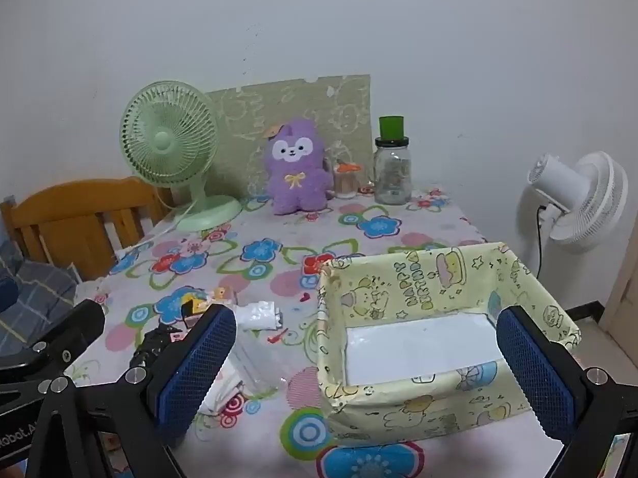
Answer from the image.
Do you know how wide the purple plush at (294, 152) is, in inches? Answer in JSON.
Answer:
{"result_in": 5.0}
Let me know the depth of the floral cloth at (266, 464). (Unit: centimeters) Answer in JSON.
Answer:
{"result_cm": 19.6}
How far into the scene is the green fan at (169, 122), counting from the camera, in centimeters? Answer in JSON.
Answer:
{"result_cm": 48.8}
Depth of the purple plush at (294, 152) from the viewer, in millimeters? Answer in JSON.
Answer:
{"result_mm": 670}
